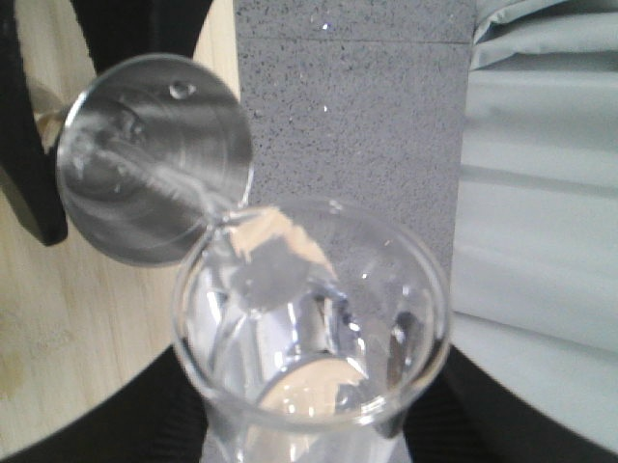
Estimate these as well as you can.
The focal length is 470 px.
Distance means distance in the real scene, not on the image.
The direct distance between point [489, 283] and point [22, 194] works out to 542 mm.
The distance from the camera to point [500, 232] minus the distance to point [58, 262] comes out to 336 mm.
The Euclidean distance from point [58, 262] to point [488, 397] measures 212 mm.
